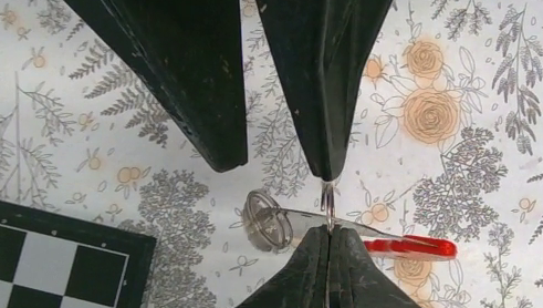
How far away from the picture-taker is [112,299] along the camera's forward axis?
1.076 feet

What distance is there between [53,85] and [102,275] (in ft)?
0.479

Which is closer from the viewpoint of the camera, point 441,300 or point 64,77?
point 441,300

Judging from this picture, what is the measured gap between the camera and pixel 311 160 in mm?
121

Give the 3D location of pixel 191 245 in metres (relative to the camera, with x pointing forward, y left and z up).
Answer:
(0.345, 0.055, -0.065)

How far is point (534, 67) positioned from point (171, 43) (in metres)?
0.298

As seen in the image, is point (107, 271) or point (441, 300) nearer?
point (441, 300)

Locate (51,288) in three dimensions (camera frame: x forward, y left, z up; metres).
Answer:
(0.336, 0.145, -0.090)

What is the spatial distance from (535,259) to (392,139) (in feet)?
0.429

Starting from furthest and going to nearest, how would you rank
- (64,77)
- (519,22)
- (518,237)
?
1. (64,77)
2. (519,22)
3. (518,237)

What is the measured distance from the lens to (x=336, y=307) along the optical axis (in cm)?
8.3

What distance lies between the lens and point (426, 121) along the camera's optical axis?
32.9cm

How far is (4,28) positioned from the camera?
39.1cm

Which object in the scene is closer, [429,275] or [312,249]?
[312,249]

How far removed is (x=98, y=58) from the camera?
37.5 cm

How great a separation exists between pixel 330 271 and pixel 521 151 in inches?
10.62

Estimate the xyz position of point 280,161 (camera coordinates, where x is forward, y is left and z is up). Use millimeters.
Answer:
(342, -8, -5)

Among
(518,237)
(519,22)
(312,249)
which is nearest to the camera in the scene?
(312,249)

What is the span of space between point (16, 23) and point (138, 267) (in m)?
0.209

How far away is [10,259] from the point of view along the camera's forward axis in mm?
343

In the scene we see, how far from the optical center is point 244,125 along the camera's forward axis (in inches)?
5.79

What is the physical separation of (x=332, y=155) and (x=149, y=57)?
0.048m

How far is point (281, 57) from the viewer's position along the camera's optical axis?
3.91 inches
